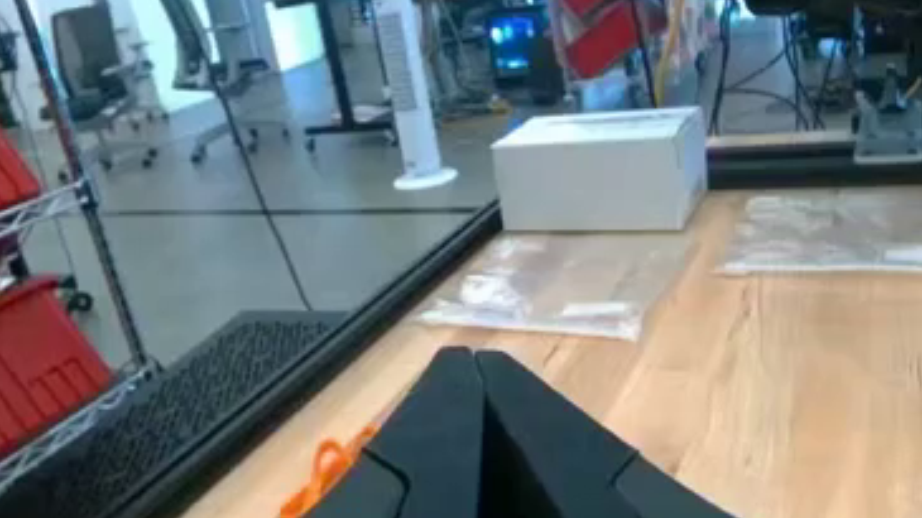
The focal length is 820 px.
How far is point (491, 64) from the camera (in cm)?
443.3
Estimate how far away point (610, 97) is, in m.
3.752
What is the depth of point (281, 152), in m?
4.899
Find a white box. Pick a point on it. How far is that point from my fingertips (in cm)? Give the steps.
Where the fingertips would meet: pixel (483, 390), depth ≈ 11.0 cm
White box: pixel (599, 173), depth ≈ 66.5 cm
Forward = object depth - fingertip depth = 66.5 - 11.0 = 55.5 cm
Right of the fingertips ≈ 14.6 cm
Down from the fingertips ≈ -7.9 cm
Total distance = sqrt(forward^2 + right^2 + down^2) = sqrt(55.5^2 + 14.6^2 + (-7.9)^2) = 57.9 cm
